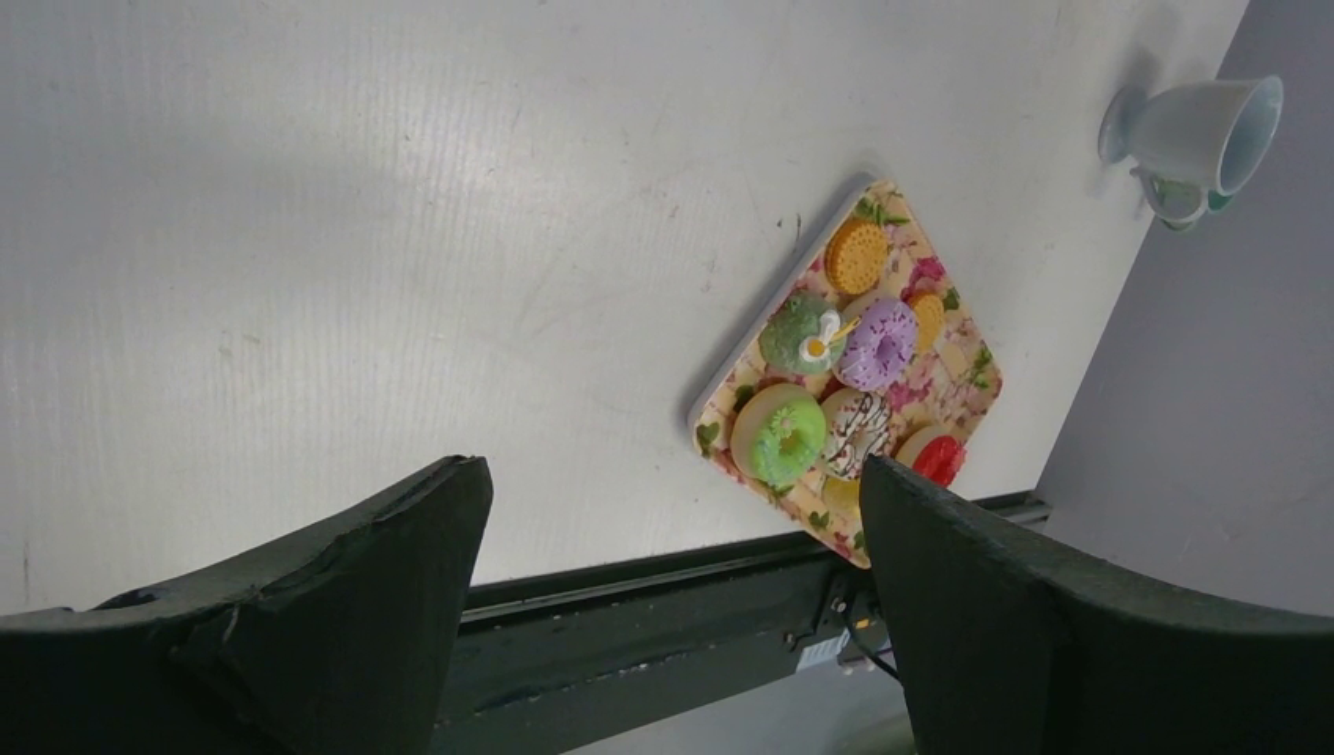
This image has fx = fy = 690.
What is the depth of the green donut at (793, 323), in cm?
43.3
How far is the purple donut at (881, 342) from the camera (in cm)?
46.2
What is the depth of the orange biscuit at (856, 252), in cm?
44.2
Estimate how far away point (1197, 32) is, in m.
0.595
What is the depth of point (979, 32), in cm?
44.7
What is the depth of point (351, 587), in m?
0.090
